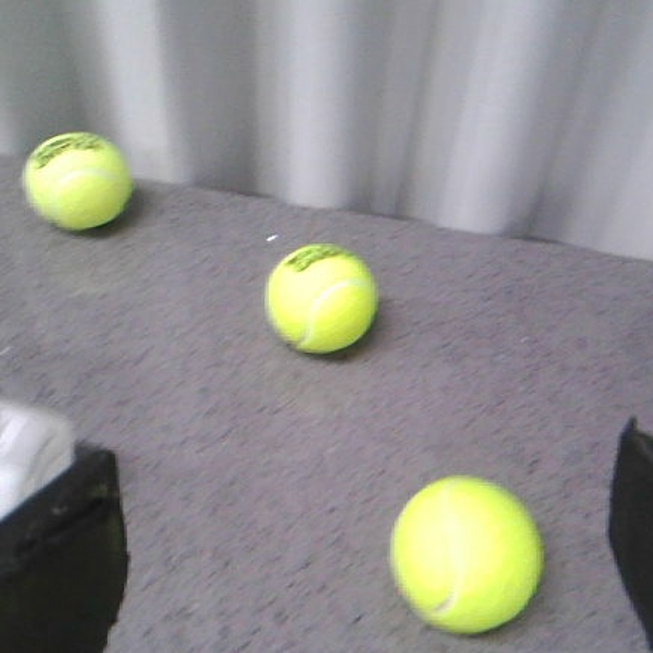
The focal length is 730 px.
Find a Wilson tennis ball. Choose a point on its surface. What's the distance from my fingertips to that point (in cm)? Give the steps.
Where the fingertips would meet: at (372, 495), depth ≈ 11.7 cm
Wilson tennis ball: at (78, 184), depth ≈ 49.7 cm
Forward = object depth − fingertip depth = 49.7 − 11.7 = 38.0 cm
Right of the fingertips ≈ -18.8 cm
Down from the fingertips ≈ -10.5 cm
Distance = √(forward² + right² + down²) = √(38.0² + (-18.8)² + (-10.5)²) = 43.7 cm
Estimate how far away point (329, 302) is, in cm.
43.1
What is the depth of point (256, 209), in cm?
58.4
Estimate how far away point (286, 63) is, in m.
0.55
